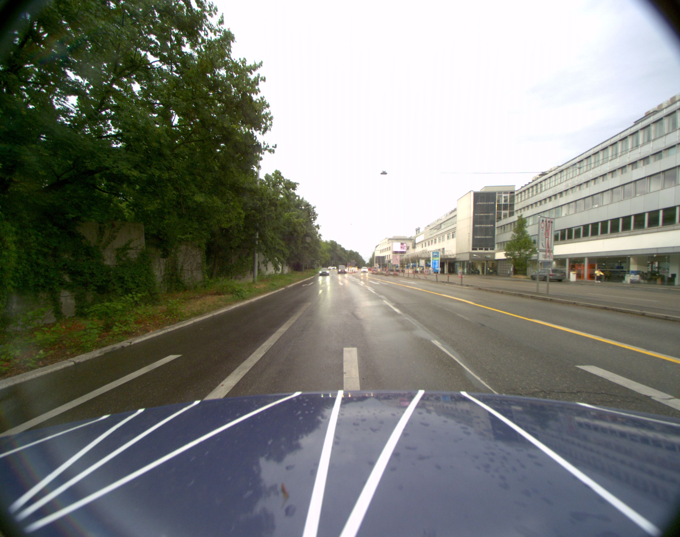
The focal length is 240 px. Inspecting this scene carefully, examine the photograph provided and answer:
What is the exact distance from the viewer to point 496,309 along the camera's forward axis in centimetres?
885

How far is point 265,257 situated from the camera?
26.6 m

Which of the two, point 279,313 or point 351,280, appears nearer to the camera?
point 279,313

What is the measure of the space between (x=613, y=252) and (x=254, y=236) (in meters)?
37.9

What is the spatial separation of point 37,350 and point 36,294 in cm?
306

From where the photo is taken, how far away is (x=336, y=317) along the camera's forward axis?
801cm

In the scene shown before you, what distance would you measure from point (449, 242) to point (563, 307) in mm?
63768

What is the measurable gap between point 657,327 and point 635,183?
1222 inches

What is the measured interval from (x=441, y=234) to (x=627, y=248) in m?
50.6

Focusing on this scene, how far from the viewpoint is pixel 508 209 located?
2079 inches

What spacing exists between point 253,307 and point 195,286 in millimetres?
5048

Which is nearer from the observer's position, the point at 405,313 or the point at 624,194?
the point at 405,313

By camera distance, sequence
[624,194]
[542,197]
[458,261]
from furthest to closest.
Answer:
[458,261]
[542,197]
[624,194]

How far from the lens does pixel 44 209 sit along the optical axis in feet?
20.2

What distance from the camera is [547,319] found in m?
7.21

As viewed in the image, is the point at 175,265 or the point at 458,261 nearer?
the point at 175,265

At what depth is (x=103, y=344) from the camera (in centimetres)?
532

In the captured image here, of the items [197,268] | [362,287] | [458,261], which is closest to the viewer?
[197,268]

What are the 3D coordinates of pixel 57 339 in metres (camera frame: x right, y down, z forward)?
(-5.67, 1.36, 4.77)

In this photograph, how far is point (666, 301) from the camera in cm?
1142

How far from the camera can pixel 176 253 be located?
501 inches

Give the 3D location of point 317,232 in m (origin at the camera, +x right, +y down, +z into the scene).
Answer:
(-4.22, -6.86, 42.90)

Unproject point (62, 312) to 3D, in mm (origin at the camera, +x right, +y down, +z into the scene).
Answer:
(-8407, 1239, 7207)
